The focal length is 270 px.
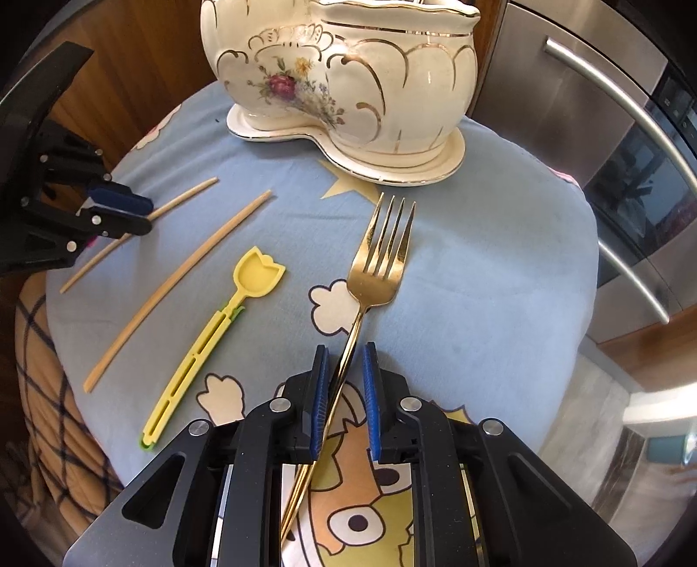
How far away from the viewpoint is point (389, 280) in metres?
0.14

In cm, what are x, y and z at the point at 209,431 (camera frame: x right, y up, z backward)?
(-4.1, -4.2, -6.4)

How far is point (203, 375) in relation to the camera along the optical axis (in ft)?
0.40

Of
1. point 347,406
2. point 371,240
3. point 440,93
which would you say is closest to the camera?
point 440,93

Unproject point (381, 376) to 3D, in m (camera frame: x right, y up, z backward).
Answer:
(0.013, -0.034, -0.101)

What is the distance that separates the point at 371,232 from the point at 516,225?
0.10 metres

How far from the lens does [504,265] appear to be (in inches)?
5.57

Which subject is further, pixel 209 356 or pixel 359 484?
pixel 209 356

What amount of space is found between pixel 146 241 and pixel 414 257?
0.19 meters

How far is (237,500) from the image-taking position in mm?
42

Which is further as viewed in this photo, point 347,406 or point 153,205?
point 153,205

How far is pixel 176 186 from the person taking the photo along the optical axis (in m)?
0.17

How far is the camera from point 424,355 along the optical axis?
12.6 centimetres

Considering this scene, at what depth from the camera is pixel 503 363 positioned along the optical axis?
0.401 feet

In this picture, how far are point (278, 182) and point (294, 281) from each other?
0.240 ft

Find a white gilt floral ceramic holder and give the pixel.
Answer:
(348,87)

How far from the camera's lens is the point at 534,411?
0.366 ft

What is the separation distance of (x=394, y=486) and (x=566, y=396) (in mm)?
115
